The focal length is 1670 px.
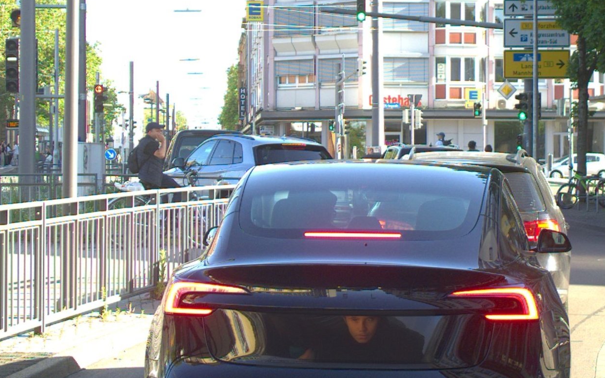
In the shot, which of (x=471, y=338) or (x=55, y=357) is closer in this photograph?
(x=471, y=338)

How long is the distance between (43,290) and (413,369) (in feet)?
17.7

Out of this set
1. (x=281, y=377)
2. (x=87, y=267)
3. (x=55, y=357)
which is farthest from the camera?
(x=87, y=267)

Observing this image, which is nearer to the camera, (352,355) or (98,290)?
(352,355)

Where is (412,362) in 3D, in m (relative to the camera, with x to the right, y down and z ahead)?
(0.43, 0.68, 6.59)

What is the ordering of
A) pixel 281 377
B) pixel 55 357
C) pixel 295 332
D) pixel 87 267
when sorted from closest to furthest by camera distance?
pixel 295 332 → pixel 281 377 → pixel 55 357 → pixel 87 267

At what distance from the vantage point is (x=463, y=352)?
21.7 ft

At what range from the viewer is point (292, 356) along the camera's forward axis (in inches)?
260

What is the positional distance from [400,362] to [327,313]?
1.12 feet

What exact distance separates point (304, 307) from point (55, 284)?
5362 millimetres

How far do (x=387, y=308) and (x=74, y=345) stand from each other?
17.3 feet

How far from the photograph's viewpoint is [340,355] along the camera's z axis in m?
6.58

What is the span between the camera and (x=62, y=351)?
1117cm

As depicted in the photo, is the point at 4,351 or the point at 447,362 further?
the point at 4,351

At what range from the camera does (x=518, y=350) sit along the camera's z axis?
21.6 feet

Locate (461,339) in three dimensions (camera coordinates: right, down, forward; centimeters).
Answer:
(63, 59, 661)

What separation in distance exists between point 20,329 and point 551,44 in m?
39.0

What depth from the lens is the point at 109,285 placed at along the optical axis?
509 inches

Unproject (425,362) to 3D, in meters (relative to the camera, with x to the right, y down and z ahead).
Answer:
(0.47, 0.66, 6.44)

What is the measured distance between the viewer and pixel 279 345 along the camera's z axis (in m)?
6.64

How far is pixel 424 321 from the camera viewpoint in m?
6.56

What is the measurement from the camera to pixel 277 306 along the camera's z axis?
6.49 m

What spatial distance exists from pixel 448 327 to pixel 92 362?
506cm
